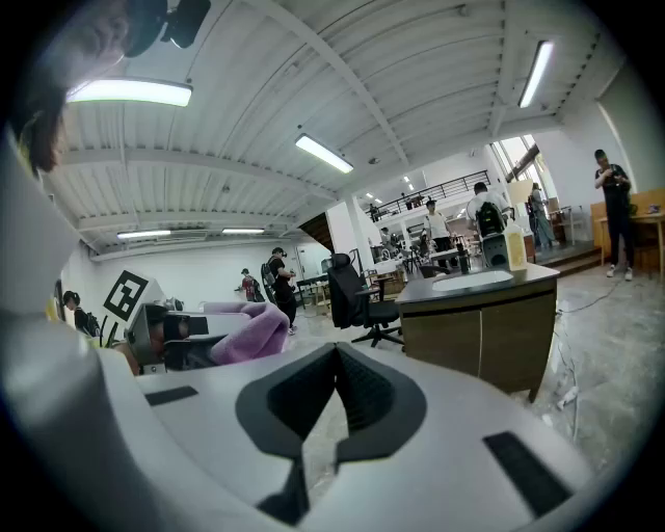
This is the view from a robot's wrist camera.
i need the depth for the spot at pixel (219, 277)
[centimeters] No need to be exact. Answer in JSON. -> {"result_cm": 389}
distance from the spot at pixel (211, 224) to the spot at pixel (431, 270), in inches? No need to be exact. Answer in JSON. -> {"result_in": 202}
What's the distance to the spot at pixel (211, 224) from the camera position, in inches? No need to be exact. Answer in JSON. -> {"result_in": 136}
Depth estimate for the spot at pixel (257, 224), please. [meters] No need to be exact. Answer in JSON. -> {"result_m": 4.24}
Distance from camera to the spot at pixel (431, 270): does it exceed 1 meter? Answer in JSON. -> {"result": true}
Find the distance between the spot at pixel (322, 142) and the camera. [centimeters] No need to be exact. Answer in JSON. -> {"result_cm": 211}
